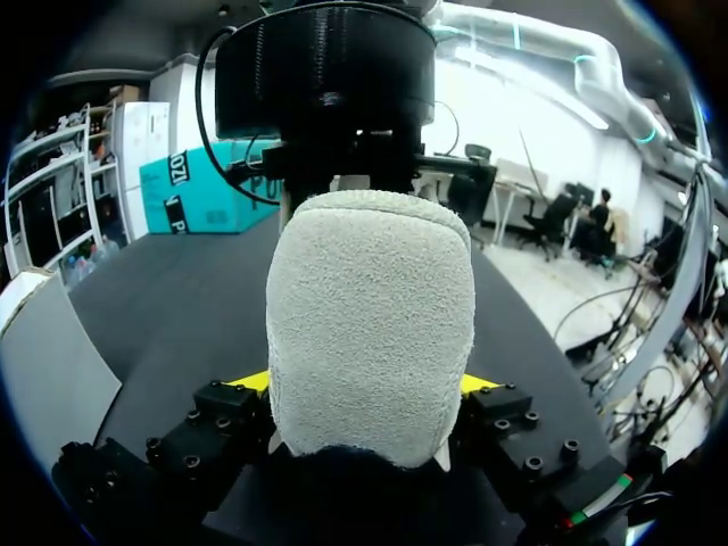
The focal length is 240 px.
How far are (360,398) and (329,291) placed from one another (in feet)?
0.100

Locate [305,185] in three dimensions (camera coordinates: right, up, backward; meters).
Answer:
(-0.032, 0.050, -0.118)

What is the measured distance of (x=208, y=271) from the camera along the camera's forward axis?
250 mm

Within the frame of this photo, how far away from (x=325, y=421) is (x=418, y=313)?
0.135ft

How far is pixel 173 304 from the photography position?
0.618ft

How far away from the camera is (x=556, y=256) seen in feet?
8.531

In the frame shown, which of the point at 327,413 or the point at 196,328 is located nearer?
the point at 327,413

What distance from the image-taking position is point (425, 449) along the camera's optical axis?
0.061 metres

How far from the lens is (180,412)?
0.100 metres

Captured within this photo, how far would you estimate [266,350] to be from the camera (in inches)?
6.27

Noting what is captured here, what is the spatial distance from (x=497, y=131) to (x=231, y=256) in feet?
12.044

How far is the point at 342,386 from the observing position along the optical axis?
0.200 feet

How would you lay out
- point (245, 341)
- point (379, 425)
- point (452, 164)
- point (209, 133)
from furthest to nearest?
point (209, 133) → point (245, 341) → point (452, 164) → point (379, 425)

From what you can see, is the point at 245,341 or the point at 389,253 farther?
the point at 245,341

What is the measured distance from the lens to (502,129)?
251.4 cm

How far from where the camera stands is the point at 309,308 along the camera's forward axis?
0.063 metres

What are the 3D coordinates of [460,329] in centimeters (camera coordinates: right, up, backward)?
(2.6, -1.4, -6.2)

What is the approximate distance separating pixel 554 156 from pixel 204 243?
14.695 feet

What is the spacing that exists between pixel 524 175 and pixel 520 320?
378.2 cm

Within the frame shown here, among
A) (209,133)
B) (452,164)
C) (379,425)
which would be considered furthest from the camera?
(209,133)

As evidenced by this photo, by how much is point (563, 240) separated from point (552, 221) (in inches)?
36.81

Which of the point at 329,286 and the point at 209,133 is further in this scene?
the point at 209,133

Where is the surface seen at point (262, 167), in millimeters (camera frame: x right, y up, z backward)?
(-57, 62, -113)
